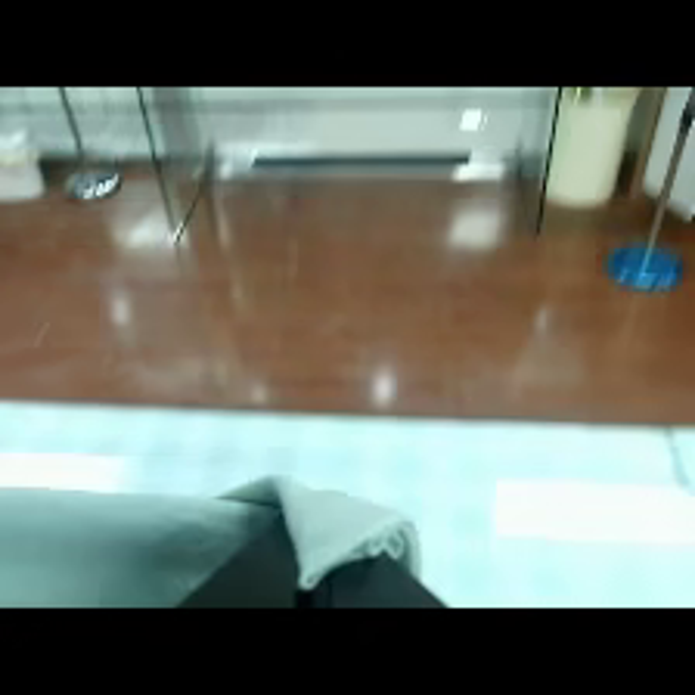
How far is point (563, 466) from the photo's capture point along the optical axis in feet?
2.795

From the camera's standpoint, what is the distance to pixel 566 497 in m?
0.819

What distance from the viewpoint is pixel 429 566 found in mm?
764

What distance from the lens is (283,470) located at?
0.871 metres

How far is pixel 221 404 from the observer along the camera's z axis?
984mm
